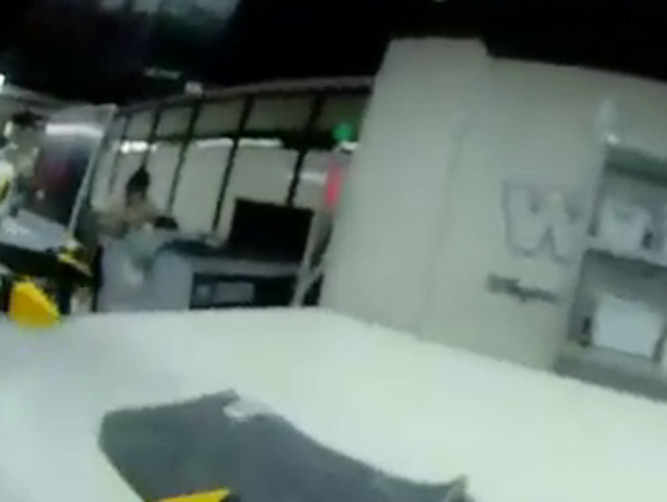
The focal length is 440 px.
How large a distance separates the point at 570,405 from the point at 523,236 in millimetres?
2222

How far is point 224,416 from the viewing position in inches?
16.20

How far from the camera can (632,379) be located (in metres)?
2.171

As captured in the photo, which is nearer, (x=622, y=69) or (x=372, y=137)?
(x=622, y=69)

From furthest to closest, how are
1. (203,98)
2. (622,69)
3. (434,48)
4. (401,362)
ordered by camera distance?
(203,98) → (434,48) → (622,69) → (401,362)

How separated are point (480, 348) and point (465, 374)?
2119 millimetres

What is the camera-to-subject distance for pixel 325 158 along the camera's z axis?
4.357m

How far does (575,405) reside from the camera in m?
0.734

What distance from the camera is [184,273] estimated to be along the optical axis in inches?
98.66

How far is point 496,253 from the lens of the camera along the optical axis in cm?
284.2

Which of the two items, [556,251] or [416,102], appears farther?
[416,102]

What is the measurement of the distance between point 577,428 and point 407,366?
1.206ft

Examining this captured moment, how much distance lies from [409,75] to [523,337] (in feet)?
7.045

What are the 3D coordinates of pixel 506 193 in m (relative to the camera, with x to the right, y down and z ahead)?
(1.174, -0.420, 2.850)

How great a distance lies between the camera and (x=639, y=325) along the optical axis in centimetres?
196.0

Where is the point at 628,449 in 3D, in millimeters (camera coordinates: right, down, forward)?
(439, 305, 510)

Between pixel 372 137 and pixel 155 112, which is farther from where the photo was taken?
pixel 155 112

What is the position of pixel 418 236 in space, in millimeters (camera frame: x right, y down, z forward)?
(593, -102, 3057)

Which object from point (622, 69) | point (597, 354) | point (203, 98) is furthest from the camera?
point (203, 98)

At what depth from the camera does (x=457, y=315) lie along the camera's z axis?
293.8cm

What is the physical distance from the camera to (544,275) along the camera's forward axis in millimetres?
2651

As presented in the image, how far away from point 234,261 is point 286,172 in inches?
79.96

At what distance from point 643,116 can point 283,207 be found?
323.6 centimetres
